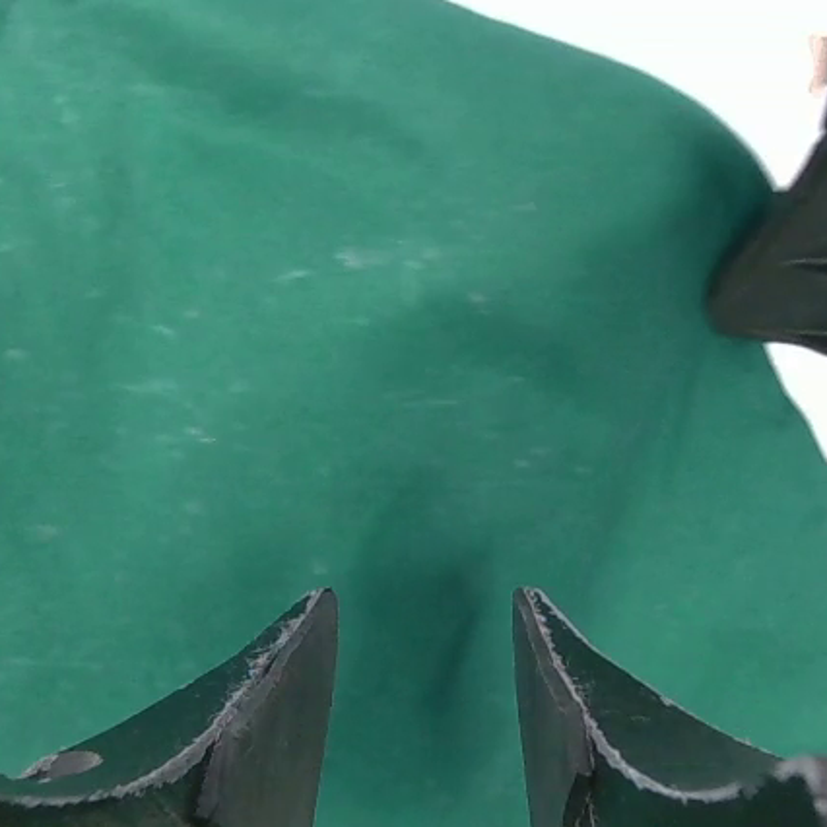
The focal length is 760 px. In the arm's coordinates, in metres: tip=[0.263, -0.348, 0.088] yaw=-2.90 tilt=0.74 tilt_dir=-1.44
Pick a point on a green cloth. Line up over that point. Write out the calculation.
Green cloth: at (243, 305)
Going straight down, the gripper lands at: (414, 543)
Offset right in the picture: about -0.042 m
Offset up in the picture: about 0.061 m
Picture right, in the arm's axes = (cos(yaw), sin(yaw)) = (cos(-2.90), sin(-2.90)) = (-0.971, -0.239)
Picture up, in the arm's axes = (-sin(yaw), cos(yaw)) = (0.239, -0.971)
Move = offset right * picture right + offset up * picture up = -0.042 * (-0.971, -0.239) + 0.061 * (0.239, -0.971) = (0.055, -0.049) m
New position = tip + move = (0.263, -0.348) + (0.055, -0.049) = (0.318, -0.397) m
Length of the move = sqrt(0.055^2 + (-0.049)^2) = 0.074 m
Lined up already (within 0.02 m)? 0.074 >= 0.02, so no
